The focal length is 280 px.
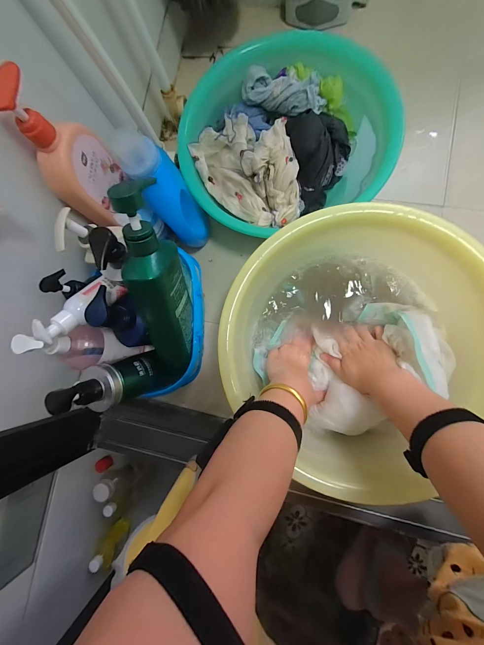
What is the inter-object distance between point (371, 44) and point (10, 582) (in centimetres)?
120.9

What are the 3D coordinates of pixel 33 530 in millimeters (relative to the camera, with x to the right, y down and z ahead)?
(-343, 343, 456)

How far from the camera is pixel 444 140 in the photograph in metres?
0.540

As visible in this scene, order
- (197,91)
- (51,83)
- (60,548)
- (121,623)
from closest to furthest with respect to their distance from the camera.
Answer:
(121,623) < (51,83) < (197,91) < (60,548)

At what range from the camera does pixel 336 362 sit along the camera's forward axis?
1.518ft

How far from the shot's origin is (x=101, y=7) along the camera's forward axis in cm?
41.2

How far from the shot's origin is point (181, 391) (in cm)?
57.6

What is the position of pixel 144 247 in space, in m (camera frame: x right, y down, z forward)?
(-0.109, -0.083, 0.307)

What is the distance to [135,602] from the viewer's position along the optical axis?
0.136 meters

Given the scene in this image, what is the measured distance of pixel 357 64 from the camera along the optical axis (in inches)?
18.85

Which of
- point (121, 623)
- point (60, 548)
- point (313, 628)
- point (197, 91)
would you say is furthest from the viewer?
point (313, 628)

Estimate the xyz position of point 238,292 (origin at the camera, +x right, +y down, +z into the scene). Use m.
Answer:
(-0.005, -0.043, 0.396)

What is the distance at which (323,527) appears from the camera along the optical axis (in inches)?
26.40

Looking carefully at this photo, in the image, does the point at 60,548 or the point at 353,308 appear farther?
the point at 60,548

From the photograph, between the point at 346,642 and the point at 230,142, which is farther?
the point at 346,642

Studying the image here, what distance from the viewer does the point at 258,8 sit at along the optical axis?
618mm

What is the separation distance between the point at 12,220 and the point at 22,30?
0.212 metres

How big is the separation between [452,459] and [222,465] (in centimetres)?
18.8

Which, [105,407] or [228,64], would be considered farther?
[228,64]

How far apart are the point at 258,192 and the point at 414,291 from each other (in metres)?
0.318

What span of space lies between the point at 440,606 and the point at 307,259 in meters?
0.484

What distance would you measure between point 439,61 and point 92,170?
28.06 inches

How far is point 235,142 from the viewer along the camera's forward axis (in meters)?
0.500
